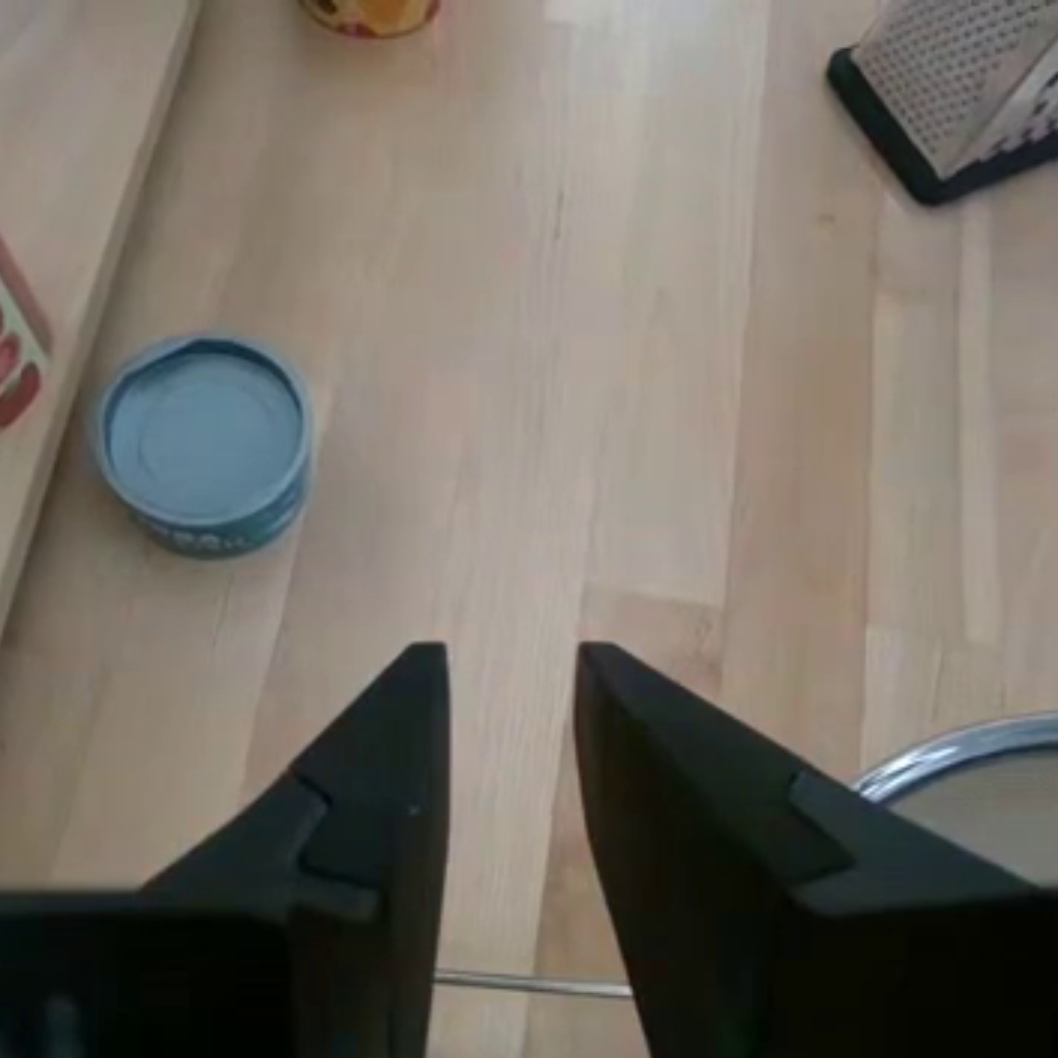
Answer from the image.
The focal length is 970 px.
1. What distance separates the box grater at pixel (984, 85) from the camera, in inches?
~13.3 inches
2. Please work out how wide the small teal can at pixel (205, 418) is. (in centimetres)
~6.4 centimetres
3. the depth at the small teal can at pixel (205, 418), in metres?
~0.299 metres
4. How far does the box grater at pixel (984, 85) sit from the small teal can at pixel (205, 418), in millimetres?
~295 millimetres
